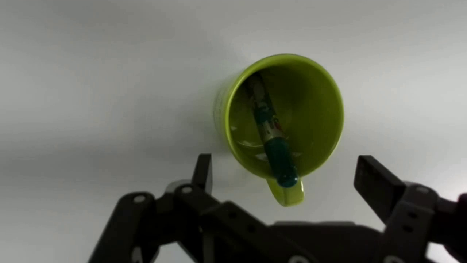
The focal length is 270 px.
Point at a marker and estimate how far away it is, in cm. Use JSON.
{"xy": [279, 157], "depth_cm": 18.4}
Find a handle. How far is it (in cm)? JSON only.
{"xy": [293, 198], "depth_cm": 21.0}
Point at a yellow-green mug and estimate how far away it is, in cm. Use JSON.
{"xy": [321, 110], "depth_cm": 21.3}
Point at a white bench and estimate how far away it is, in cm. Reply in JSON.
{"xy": [91, 73], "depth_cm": 24.5}
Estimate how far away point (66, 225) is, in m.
0.26
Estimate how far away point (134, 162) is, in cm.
26.3
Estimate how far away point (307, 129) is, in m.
0.24
